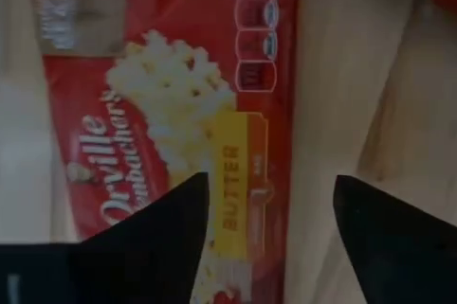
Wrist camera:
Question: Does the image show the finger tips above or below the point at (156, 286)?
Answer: above

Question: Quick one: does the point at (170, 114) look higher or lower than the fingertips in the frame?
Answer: higher

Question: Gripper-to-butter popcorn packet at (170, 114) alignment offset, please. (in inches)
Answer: left 1.6 inches, up 0.9 inches

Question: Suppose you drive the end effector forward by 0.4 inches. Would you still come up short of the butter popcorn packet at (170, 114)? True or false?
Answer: true

